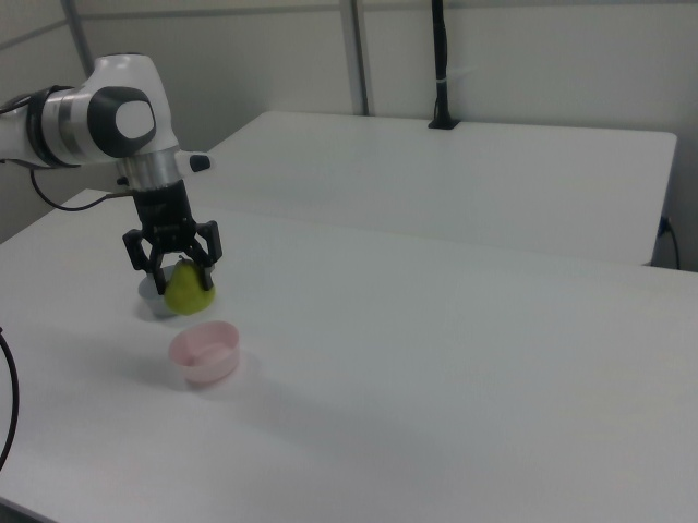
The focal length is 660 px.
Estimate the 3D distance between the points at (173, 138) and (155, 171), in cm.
5.7
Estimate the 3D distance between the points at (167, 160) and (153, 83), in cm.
10.5
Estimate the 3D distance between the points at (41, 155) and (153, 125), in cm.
14.4
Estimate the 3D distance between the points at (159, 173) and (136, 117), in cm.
9.9
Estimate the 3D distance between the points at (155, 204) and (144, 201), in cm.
1.6
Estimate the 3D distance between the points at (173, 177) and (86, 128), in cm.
15.8
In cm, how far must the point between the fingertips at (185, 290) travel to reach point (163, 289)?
3.6
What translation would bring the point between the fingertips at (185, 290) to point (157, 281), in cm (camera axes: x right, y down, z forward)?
-4.1, -1.4, -1.1
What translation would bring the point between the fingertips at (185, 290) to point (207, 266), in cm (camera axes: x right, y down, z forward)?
4.0, -3.8, -2.9
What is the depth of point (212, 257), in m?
0.988
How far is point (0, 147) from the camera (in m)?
0.800
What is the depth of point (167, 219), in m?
0.951
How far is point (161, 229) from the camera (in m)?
0.983
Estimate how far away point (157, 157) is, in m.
0.917
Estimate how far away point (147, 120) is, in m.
0.866
